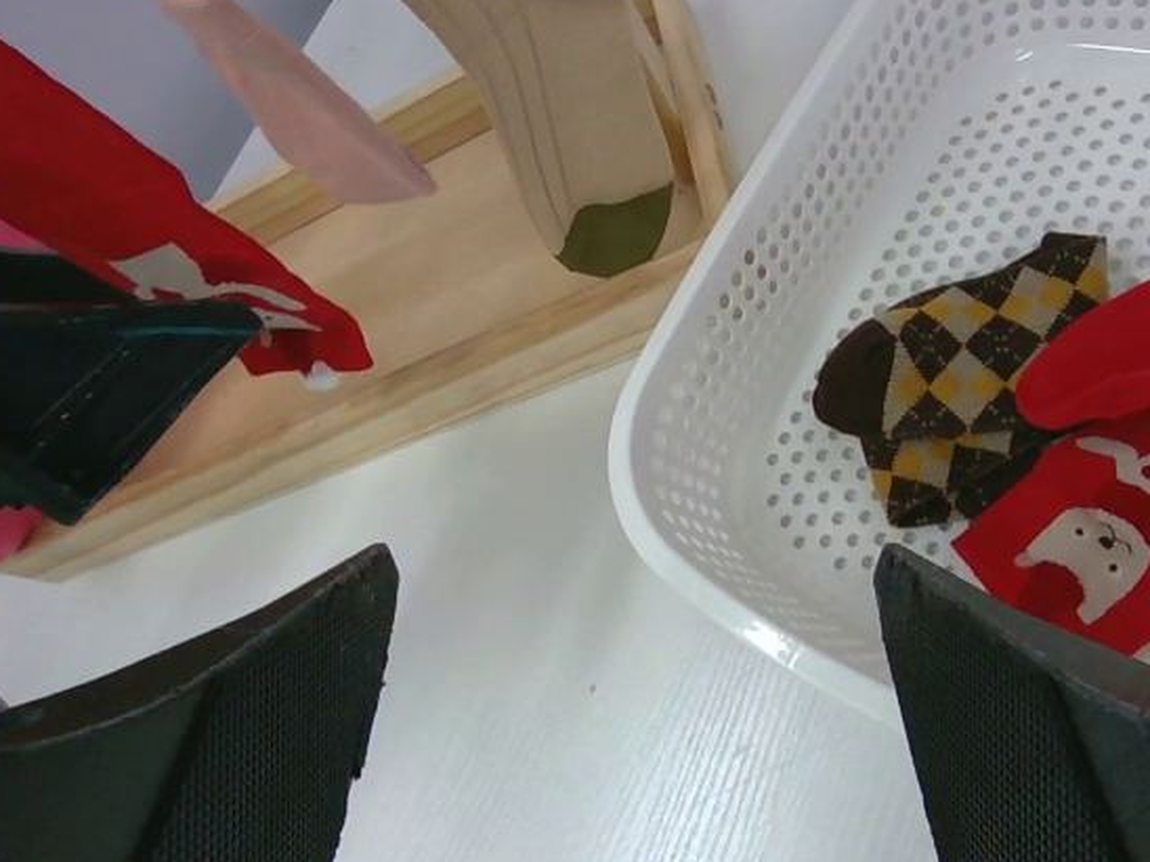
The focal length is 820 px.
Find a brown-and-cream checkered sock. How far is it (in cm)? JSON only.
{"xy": [962, 365], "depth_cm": 34.8}
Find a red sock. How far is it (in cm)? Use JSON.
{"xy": [1132, 491], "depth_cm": 29.9}
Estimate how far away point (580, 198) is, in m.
0.380
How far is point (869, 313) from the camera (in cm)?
40.1
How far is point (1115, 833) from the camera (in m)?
0.074
